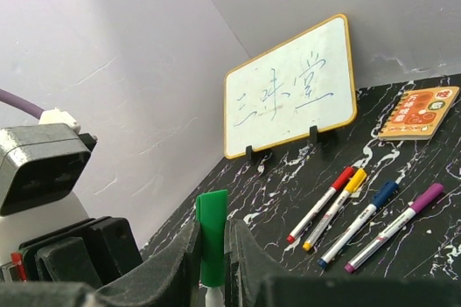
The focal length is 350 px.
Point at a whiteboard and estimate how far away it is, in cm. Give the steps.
Location: (289, 88)
Endpoints: (223, 130), (353, 63)
Span in the image = √((353 - 223)² + (130 - 63)²) = 146 px
True span ≈ 29.9 cm
Depth = focal length · true span / span in the image = 350 · 29.9 / 146 = 71.7 cm
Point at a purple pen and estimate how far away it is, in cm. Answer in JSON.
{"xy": [394, 227], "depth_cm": 37.8}
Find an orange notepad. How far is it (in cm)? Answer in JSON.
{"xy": [418, 113], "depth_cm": 48.8}
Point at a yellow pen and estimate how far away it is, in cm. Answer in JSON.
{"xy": [335, 208], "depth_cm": 45.8}
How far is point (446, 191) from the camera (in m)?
0.380
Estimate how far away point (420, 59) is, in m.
0.567
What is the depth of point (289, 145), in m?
0.675
